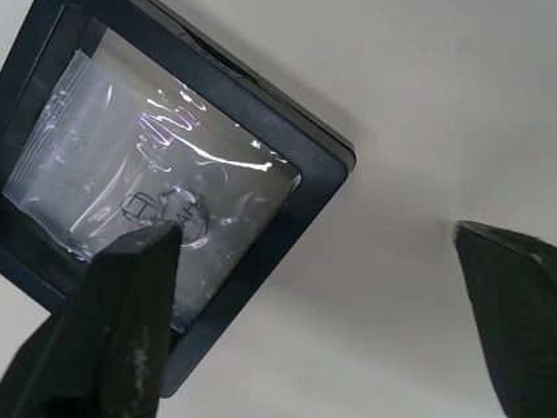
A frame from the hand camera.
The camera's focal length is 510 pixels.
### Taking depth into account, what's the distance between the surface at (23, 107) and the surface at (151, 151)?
The distance is about 2.7 cm.

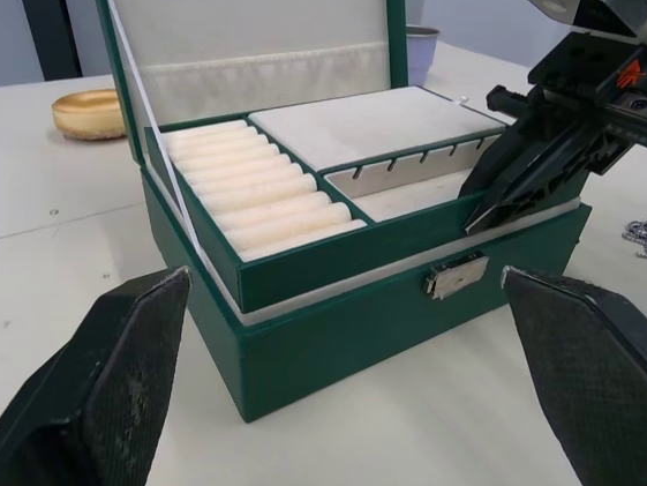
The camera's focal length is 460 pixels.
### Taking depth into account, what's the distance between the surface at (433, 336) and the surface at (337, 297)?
The distance is about 8.7 cm.

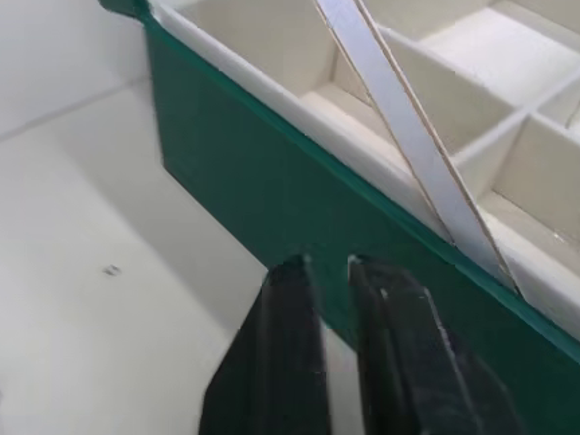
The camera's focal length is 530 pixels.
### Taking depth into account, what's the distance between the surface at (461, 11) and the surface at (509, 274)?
The distance is about 22.1 cm.

